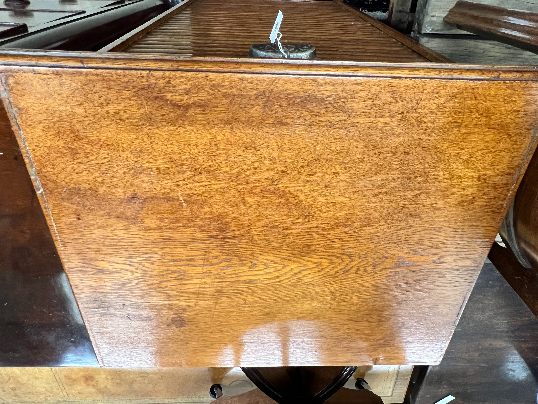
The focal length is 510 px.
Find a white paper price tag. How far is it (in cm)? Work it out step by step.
Pixel: (276, 27)
Edges: (271, 42), (281, 11)
Size in pixels = √((281 − 271)² + (42 − 11)²) = 33 px
Actual size ≈ 3.3 cm
Distance = focal length × actual size / size in pixels = 510 × 3.3 / 33 = 51.0 cm
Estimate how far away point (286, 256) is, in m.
0.560
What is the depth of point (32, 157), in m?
0.478
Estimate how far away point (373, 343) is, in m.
0.651
